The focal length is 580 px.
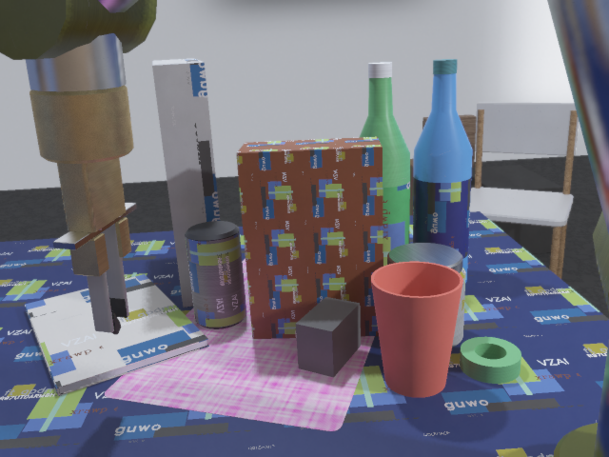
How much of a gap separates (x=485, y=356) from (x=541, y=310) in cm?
14.5

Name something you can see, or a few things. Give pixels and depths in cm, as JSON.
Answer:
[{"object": "block", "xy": [328, 336], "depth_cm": 58.6}, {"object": "cup", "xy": [416, 324], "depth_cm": 52.4}, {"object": "box", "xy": [310, 228], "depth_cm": 63.7}, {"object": "book", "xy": [108, 352], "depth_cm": 65.1}]

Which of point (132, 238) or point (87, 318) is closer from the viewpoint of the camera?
point (87, 318)

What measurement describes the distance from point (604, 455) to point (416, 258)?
0.914 ft

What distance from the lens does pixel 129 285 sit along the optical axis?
2.730 ft

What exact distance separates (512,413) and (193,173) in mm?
452

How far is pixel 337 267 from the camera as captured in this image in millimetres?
650

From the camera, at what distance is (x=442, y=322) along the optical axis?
0.53m

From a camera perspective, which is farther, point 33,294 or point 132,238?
point 132,238

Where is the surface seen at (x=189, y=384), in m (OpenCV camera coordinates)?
(-0.119, 0.162, 0.601)

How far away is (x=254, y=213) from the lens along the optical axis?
634mm

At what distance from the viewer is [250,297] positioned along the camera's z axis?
666 mm

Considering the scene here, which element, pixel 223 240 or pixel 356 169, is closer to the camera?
pixel 356 169

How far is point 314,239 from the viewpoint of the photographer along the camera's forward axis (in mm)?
641

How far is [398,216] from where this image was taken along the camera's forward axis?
75.0 cm

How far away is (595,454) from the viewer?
1.346ft

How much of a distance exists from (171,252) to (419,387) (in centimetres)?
55.6

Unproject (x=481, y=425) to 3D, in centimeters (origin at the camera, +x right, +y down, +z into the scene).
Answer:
(15.9, 17.6, 51.6)
